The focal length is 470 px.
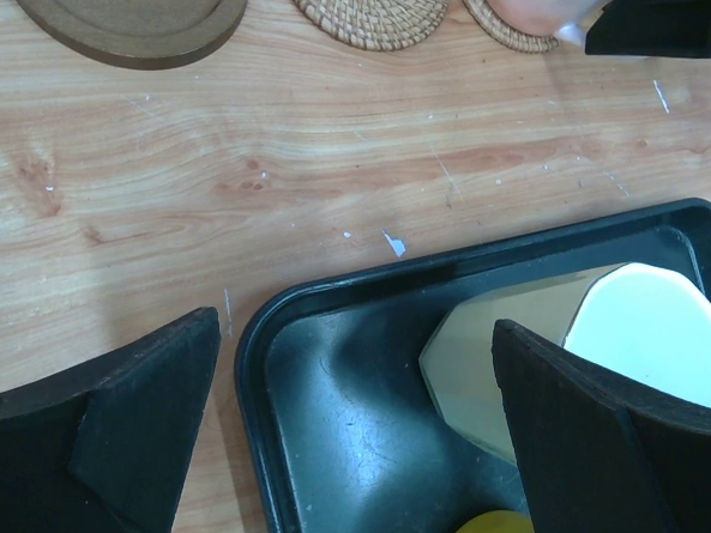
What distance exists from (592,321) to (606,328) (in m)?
0.012

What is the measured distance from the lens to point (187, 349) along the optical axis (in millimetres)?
122

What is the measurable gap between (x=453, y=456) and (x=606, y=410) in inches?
7.15

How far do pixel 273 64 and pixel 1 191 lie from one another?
0.136 metres

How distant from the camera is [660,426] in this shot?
0.219 feet

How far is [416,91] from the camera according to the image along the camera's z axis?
0.268m

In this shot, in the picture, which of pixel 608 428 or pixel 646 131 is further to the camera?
pixel 646 131

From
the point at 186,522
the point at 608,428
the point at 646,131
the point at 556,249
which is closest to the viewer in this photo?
the point at 608,428

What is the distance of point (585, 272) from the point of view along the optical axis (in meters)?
0.168

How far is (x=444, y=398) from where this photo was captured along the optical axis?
8.22 inches

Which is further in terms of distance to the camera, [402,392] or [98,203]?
[402,392]

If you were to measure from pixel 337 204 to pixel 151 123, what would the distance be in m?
0.095

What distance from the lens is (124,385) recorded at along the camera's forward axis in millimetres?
89

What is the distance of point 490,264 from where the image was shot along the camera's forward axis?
0.264 m

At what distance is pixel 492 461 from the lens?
0.253 m

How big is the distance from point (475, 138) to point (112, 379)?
0.244 m

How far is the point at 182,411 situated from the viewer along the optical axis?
0.120 m

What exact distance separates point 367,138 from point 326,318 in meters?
0.099

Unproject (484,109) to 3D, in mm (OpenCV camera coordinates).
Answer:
(79, -95, 283)

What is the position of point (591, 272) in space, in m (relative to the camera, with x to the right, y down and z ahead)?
(0.083, 0.002, 0.163)

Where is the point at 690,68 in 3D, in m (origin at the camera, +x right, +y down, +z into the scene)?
(0.260, -0.154, 0.359)

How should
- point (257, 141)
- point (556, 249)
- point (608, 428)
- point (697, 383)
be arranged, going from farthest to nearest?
point (556, 249) > point (257, 141) > point (697, 383) > point (608, 428)

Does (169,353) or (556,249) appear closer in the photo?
(169,353)
